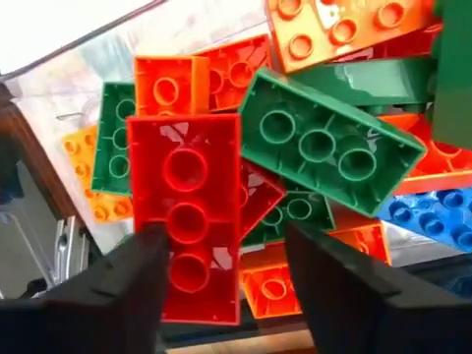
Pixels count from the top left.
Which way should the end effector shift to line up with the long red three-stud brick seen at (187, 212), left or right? left
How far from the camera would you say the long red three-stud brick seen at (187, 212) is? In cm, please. ~9.4 centimetres
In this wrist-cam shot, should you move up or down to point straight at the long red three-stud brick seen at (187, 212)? up
